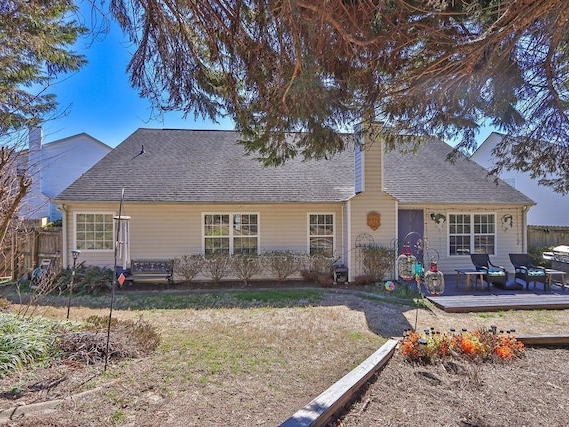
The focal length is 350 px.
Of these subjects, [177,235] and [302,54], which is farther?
[177,235]

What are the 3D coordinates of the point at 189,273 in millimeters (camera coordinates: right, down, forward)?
(-2861, 1809, 10542)

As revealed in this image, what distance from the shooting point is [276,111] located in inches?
183

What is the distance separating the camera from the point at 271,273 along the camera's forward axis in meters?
11.0

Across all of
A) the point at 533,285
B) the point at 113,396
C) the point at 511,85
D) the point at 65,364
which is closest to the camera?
the point at 113,396

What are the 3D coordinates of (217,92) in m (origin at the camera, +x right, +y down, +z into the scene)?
(-0.88, -1.58, 4.57)

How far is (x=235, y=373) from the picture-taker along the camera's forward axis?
4.15m

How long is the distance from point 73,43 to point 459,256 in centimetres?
1184

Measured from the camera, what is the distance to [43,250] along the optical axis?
11.4 metres

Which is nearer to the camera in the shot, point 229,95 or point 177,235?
point 229,95

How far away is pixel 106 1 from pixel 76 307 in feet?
21.9

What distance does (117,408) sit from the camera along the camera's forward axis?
3.31 m

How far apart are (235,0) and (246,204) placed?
24.4 feet

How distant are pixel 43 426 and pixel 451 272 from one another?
458 inches

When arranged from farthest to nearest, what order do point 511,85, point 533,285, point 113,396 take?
1. point 533,285
2. point 511,85
3. point 113,396

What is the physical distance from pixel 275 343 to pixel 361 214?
5.98 meters

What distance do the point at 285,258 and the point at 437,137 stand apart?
6.04 m

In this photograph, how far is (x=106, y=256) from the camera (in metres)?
10.9

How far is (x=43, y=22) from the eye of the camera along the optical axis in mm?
4228

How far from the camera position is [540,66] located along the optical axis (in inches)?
198

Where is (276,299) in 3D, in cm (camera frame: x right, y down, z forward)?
(-20, 216, 874)

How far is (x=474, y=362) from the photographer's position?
4.32 m

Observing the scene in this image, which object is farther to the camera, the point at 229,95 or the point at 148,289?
the point at 148,289
